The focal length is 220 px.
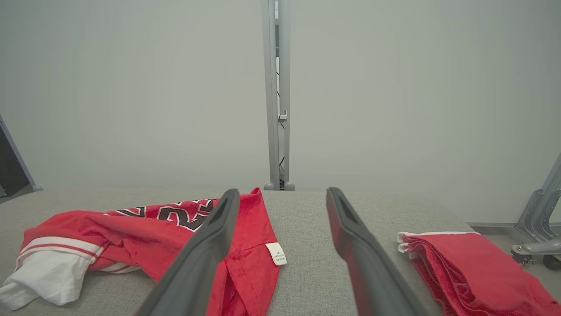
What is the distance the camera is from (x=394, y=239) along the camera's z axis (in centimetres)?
34.3

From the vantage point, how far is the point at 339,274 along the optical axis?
0.920ft

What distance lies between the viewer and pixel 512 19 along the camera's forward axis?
1.813ft

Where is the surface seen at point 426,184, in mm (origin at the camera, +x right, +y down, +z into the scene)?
(535, 33, 783)

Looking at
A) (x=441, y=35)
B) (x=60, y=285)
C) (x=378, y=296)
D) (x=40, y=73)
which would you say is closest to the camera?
(x=378, y=296)

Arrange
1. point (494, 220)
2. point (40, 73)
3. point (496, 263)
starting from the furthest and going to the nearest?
1. point (494, 220)
2. point (40, 73)
3. point (496, 263)

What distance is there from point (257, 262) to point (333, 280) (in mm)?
100

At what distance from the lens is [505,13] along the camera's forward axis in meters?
0.55

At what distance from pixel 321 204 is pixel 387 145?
1.409 feet

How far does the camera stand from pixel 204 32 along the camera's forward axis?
2.020 feet

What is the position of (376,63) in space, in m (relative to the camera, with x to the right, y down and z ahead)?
(0.283, -0.329, 0.631)

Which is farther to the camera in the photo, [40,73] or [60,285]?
[40,73]

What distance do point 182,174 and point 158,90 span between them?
0.30 meters

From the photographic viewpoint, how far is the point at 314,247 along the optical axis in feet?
1.06

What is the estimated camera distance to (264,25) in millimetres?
605

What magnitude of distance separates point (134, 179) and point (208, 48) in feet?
1.82

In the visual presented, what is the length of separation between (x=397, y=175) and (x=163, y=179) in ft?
2.85

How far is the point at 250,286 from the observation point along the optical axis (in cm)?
23.4

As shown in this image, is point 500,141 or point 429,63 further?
point 500,141

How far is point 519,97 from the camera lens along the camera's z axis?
0.63 meters

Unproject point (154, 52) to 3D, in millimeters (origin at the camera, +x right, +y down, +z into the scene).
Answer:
(-378, -369, 641)

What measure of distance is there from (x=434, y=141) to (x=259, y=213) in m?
0.70

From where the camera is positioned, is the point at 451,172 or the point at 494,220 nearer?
the point at 451,172
